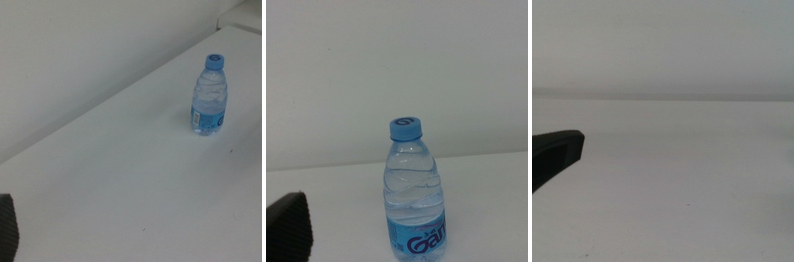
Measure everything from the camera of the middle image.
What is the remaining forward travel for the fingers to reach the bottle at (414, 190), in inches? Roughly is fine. 7 inches.
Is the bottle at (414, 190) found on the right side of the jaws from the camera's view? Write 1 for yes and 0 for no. 0
